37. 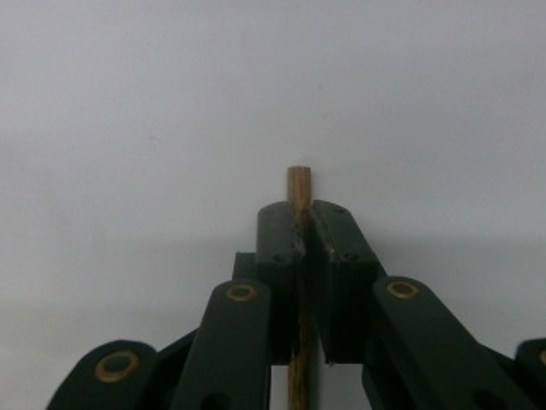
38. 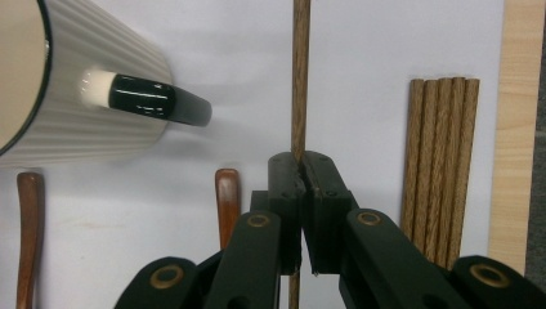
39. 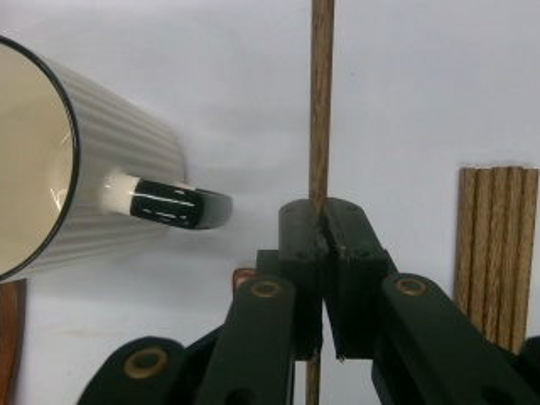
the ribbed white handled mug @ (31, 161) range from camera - 20.2 centimeters
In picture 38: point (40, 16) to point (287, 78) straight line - 12.2 centimeters
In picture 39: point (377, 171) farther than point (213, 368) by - 14.2 centimeters
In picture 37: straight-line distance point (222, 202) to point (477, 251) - 7.7 centimeters
